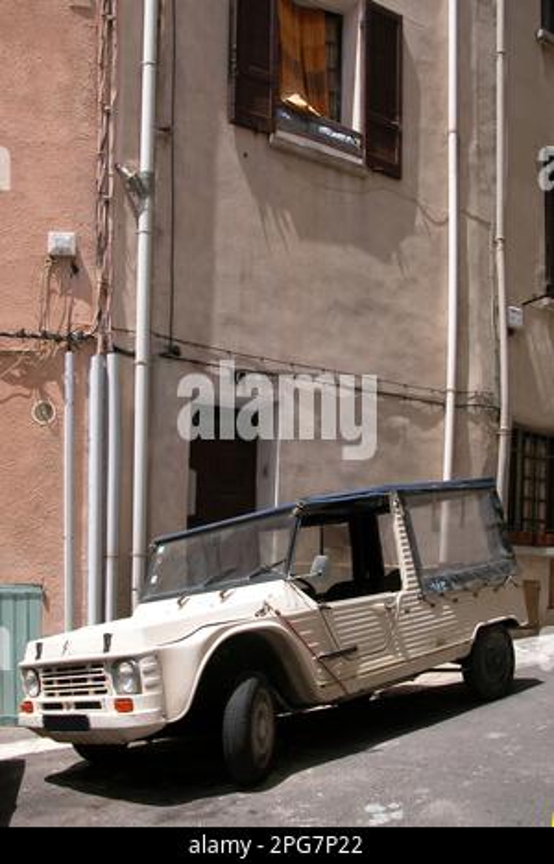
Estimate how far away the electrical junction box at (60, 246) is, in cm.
940.6
